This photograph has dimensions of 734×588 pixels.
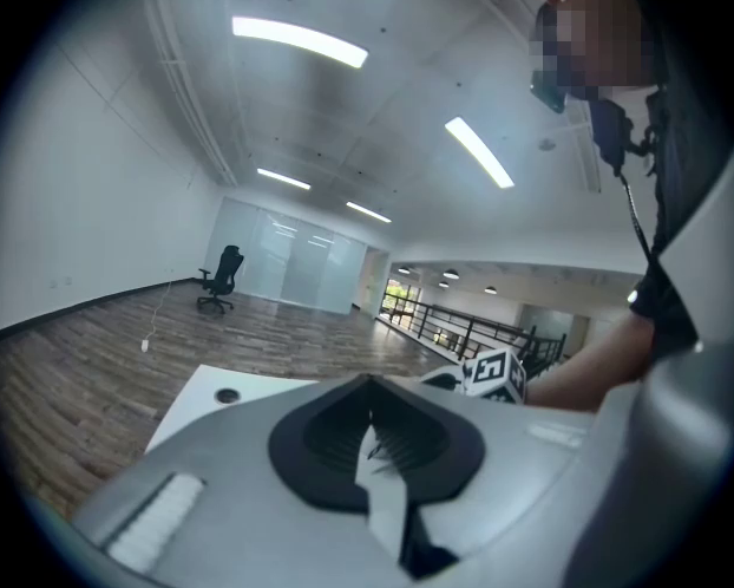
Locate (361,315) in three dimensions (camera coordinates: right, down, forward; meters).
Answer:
(-0.159, 0.658, 5.334)

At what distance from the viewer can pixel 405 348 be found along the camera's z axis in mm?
3442

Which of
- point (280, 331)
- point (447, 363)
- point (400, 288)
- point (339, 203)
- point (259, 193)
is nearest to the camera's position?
point (280, 331)

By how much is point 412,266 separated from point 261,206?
435.1 centimetres

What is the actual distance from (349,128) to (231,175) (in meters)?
2.663

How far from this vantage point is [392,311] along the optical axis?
5.014 metres

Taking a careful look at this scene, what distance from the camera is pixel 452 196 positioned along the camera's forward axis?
11.073 feet

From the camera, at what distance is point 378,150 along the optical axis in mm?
2787

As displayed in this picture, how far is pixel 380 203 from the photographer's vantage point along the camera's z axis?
454.8 cm

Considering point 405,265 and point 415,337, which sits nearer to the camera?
point 415,337

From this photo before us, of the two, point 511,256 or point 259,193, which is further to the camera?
point 259,193

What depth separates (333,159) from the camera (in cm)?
325.8

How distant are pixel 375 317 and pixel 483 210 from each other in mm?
3848

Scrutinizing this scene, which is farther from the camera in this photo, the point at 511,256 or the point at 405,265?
the point at 405,265

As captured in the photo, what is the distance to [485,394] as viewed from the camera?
0.190 meters

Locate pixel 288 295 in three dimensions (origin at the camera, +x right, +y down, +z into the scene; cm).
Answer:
(-201.1, 4.8, 435.7)

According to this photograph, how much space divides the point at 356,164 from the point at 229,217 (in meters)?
3.250

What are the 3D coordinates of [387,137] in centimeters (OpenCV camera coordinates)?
(35.3, -265.4, 243.5)

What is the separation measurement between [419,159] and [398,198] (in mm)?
1415

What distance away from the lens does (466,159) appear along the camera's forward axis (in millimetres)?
2346

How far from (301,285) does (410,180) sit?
3.588 meters

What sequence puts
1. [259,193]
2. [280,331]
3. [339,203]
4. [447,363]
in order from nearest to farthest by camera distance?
[280,331], [447,363], [259,193], [339,203]

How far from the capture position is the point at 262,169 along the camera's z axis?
2.759 metres
